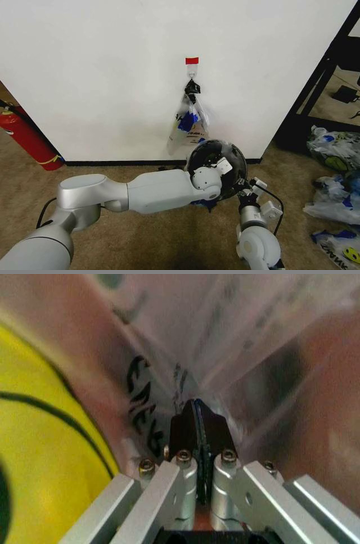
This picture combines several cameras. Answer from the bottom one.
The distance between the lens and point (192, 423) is 11.1 cm.
